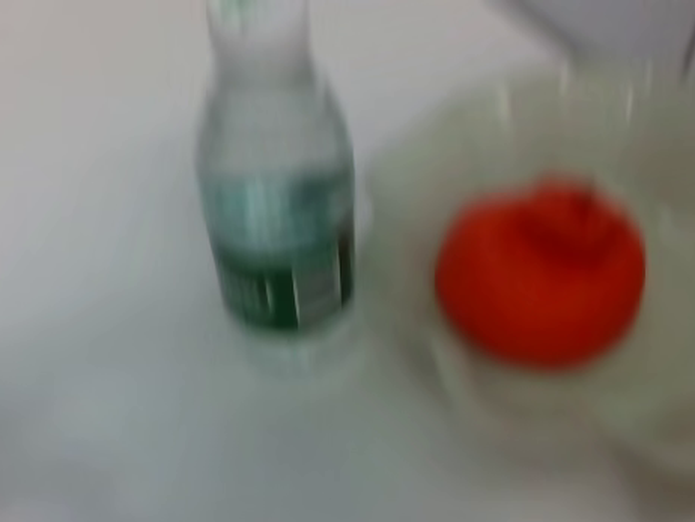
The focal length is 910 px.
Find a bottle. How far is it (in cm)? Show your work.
Position in the image: (276, 158)
Endpoints: (197, 169), (352, 169)
Apparent size = 352 - 197 = 155 px
True size ≈ 5.7 cm
Distance = focal length × true size / apparent size = 910 × 5.7 / 155 = 33.5 cm
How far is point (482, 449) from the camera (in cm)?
38.0
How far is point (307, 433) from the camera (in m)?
0.39
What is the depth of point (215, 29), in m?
0.29
